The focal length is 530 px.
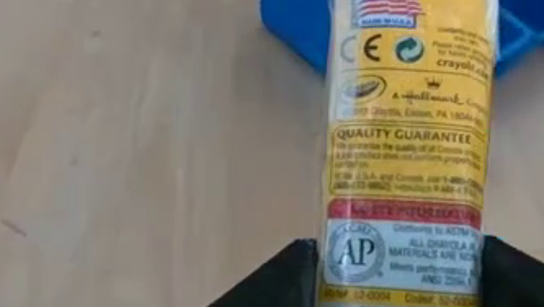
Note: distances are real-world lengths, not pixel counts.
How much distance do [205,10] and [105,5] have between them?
0.195 ft

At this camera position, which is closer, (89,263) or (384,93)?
(384,93)

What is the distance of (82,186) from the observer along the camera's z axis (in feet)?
0.810

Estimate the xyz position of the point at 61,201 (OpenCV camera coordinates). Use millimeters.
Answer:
(-89, 21, 240)

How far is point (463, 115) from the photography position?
3.76 inches

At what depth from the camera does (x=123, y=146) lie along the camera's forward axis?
266 mm

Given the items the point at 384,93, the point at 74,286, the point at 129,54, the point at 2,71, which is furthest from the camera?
the point at 129,54

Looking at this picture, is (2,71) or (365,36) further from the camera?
(2,71)

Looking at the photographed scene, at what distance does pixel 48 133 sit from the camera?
262 mm

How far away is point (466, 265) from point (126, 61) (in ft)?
0.830

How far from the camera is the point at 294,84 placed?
1.067ft

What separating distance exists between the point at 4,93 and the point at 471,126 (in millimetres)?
242

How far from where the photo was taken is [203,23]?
0.342 meters

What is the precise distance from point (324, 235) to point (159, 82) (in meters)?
0.221

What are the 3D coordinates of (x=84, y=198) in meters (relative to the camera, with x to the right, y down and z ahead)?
(-0.081, 0.020, 0.243)

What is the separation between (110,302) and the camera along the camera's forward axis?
0.705ft

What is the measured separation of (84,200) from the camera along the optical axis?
0.243 metres

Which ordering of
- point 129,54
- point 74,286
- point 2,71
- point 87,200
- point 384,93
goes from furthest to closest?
point 129,54
point 2,71
point 87,200
point 74,286
point 384,93

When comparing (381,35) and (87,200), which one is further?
(87,200)

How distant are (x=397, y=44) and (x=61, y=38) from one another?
0.819ft

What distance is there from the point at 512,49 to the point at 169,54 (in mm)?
206

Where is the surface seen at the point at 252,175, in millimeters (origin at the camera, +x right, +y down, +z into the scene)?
(-9, 11, 272)

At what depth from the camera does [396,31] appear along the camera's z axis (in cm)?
10.1
